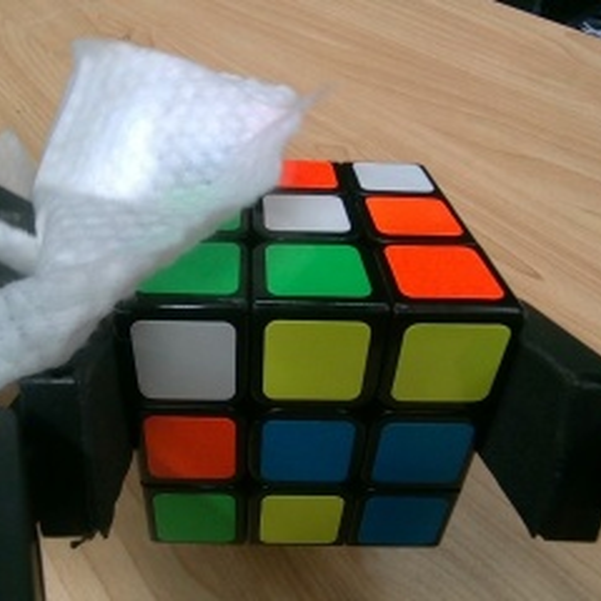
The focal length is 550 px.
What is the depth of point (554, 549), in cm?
13.9
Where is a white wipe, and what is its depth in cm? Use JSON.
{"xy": [169, 133], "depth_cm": 8.7}
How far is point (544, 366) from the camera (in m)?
0.069
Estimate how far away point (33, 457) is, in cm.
6.6
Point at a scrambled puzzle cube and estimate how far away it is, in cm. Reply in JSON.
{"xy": [316, 336], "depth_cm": 7.2}
